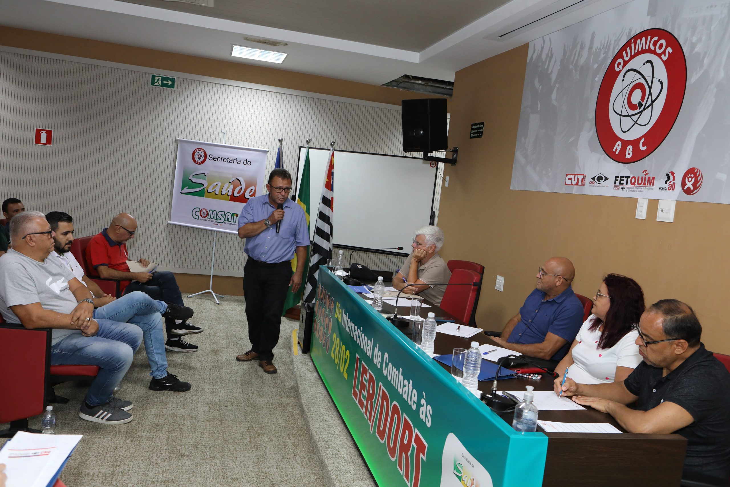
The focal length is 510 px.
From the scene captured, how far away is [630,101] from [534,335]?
1535 mm

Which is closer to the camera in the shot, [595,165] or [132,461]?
[132,461]

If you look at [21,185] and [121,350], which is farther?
[21,185]

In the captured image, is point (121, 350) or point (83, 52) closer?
point (121, 350)

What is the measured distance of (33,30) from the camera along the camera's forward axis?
578 cm

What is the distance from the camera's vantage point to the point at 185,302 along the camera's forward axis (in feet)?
19.5

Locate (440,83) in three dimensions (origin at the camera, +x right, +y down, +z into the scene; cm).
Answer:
(91, -195, 625)

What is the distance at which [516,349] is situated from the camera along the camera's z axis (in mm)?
2896

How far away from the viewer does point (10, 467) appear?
1.19 meters

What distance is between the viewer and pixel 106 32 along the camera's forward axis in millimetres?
5508

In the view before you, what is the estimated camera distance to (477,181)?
4.89m

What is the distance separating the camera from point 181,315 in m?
3.87

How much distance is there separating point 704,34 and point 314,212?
423cm

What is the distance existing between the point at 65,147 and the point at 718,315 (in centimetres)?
645

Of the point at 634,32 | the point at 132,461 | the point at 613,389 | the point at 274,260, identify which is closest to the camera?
the point at 613,389

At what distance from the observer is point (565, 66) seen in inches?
146

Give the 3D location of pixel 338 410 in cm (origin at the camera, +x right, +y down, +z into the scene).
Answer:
(-17, 106, 328)

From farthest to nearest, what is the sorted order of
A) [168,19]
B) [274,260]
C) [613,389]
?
1. [168,19]
2. [274,260]
3. [613,389]

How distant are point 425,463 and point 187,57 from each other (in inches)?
226

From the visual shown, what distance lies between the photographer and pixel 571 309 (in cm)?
291

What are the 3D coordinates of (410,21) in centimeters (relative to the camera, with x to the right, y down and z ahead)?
(39, -188, 434)

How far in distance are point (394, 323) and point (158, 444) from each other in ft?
4.83

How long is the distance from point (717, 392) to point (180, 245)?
19.1 ft
